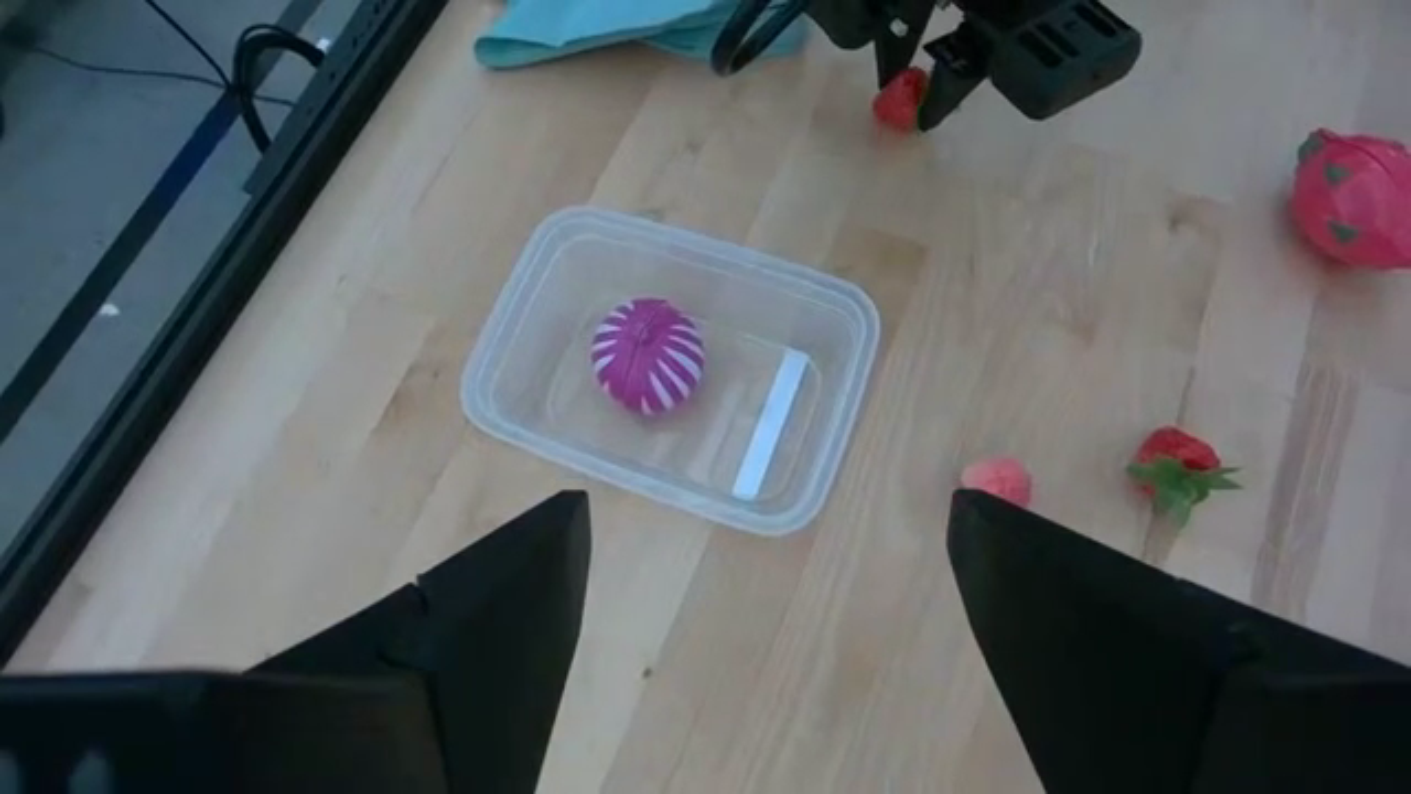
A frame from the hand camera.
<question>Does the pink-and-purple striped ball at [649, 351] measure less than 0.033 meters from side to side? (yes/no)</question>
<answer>No</answer>
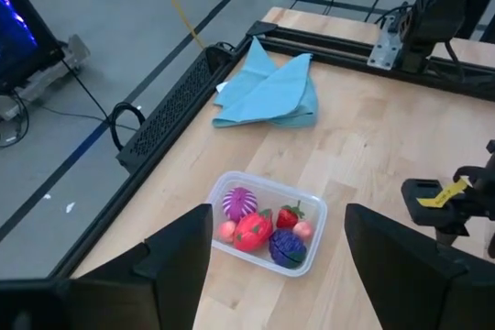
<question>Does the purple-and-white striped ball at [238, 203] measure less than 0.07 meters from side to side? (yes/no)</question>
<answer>Yes</answer>
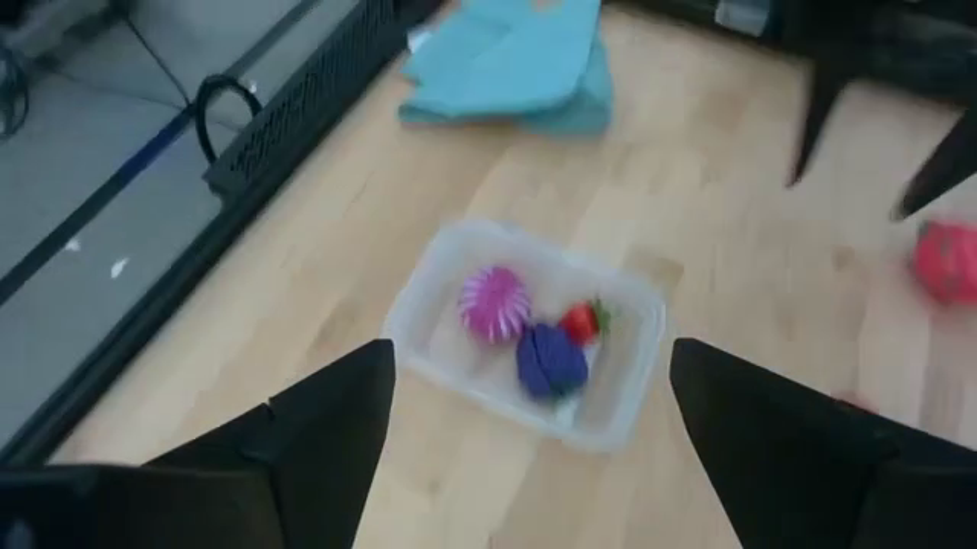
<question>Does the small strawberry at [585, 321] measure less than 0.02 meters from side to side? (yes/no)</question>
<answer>No</answer>
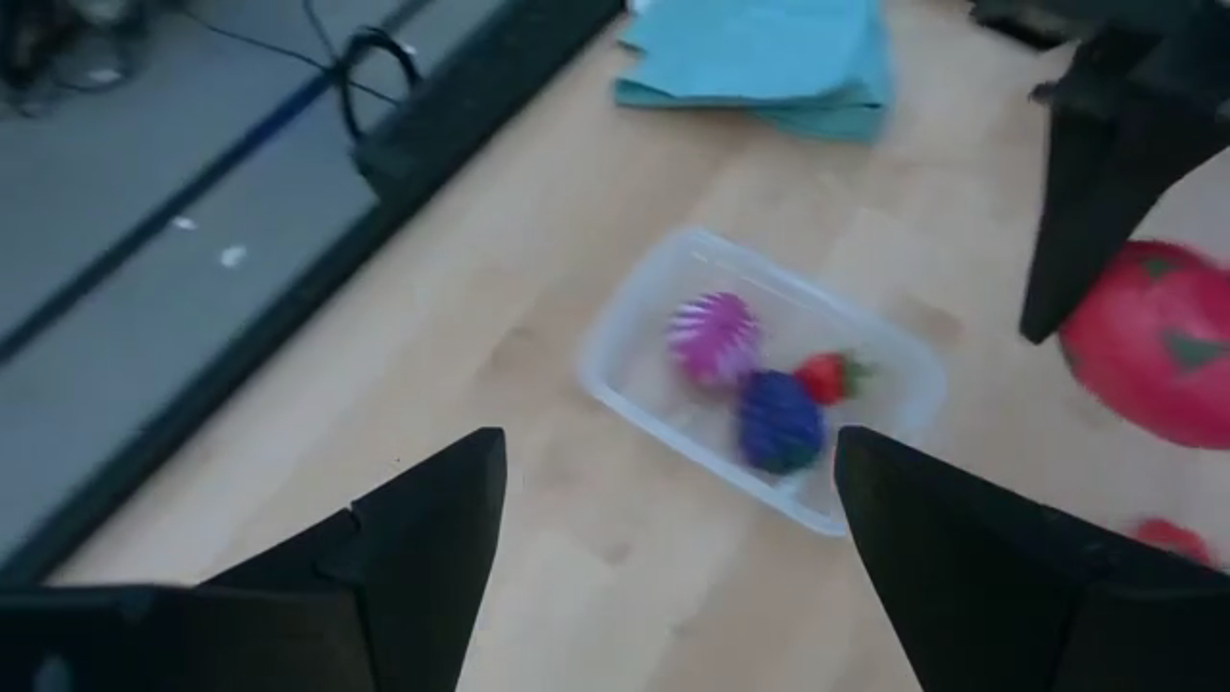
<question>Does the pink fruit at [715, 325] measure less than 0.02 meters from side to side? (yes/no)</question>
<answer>No</answer>
